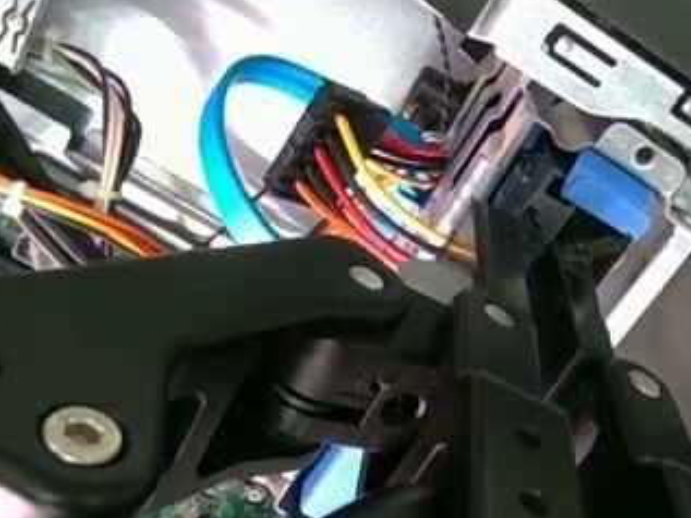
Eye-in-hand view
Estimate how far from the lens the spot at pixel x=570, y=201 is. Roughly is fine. 156 mm
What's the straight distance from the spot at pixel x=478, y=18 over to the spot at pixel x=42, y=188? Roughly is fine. 141 mm
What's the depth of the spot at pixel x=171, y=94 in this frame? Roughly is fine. 327 mm
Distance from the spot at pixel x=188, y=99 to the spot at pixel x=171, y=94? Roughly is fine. 7 mm
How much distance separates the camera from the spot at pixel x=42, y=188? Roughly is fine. 236 mm
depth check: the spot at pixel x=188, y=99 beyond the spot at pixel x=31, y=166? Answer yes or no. yes
